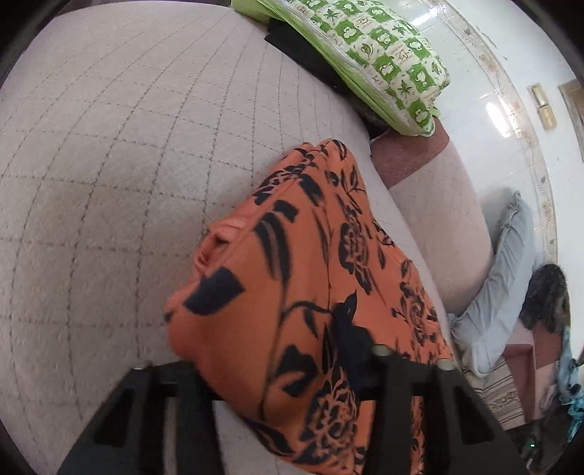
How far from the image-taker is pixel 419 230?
49.5cm

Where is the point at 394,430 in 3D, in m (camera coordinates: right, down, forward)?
(0.027, 0.046, 0.039)

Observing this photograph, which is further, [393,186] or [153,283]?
[393,186]

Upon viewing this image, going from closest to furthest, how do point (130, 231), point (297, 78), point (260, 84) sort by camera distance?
1. point (130, 231)
2. point (260, 84)
3. point (297, 78)

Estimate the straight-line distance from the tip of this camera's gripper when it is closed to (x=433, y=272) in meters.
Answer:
0.568

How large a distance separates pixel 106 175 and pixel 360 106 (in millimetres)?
480

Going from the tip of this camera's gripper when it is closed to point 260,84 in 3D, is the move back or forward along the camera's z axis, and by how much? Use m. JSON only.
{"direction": "forward", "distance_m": 0.075}

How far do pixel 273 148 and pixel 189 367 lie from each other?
0.176 metres

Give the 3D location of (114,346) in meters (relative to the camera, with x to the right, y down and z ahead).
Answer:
(-0.072, 0.039, 0.065)

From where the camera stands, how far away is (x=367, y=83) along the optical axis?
0.983 ft

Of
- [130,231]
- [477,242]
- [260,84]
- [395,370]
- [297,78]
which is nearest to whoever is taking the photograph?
[395,370]

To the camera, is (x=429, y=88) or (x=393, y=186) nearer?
(x=429, y=88)

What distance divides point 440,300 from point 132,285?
699mm

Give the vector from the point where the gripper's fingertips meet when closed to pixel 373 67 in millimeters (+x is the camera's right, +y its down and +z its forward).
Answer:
(142, -349, 138)

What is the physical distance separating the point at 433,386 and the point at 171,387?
0.311 ft

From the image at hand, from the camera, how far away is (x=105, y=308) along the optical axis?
0.067m

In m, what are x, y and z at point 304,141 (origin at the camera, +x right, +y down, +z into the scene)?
(0.015, -0.116, 0.218)

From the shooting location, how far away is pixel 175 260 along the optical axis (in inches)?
3.82

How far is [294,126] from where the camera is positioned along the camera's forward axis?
0.220m

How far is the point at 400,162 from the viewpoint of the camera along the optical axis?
0.454 metres

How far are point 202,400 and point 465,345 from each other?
0.721m

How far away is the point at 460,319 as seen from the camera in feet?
1.772

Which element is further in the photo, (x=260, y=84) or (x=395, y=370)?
(x=260, y=84)

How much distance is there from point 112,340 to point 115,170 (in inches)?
3.21

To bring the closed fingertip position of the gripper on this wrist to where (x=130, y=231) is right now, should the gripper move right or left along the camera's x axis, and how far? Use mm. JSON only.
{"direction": "left", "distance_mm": 73}

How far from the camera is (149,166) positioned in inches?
3.94

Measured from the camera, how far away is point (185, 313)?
0.060 m
